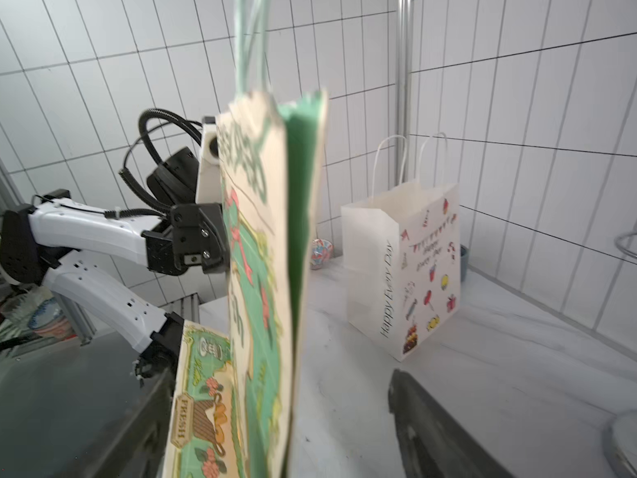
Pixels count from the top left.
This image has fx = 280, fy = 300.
For the white bag seen at column 400, row 227, is its width over 10 cm? Write 1 for yes and 0 for no.

1

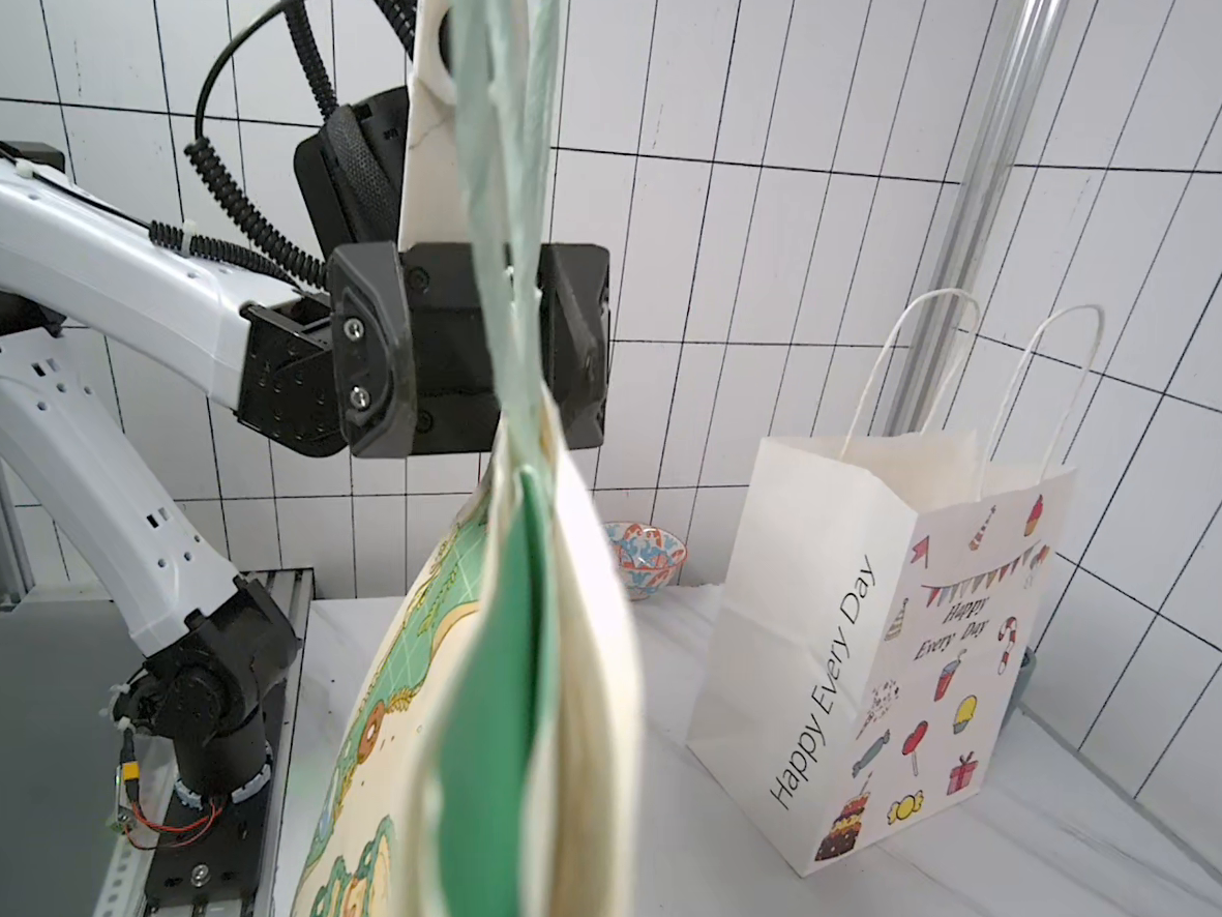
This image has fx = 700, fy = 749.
For the bag seen at column 897, row 538, is its width over 10 cm? Write 1 for yes and 0 for no.

1

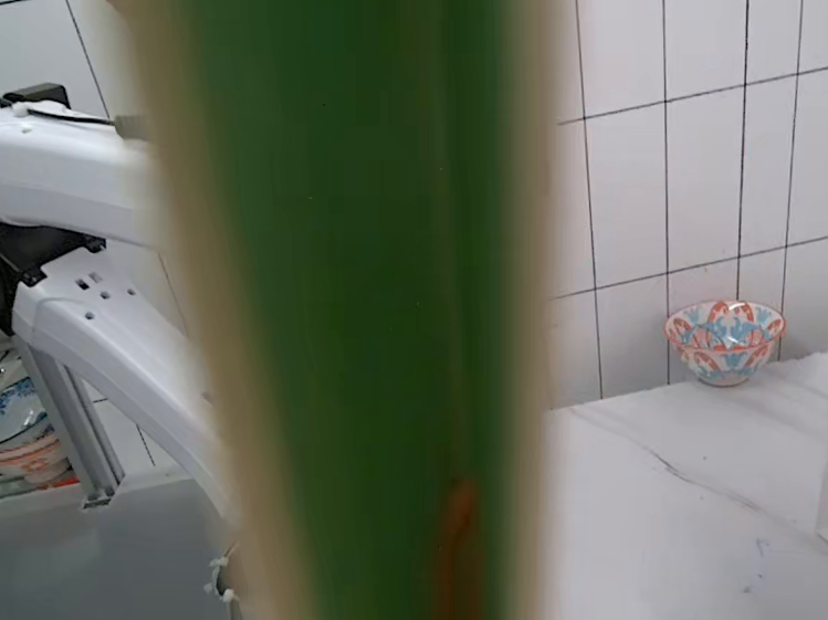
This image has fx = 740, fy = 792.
For the small patterned bowl seen at column 724, row 336, is its width over 20 cm? Write 1 for yes and 0 for no.

0

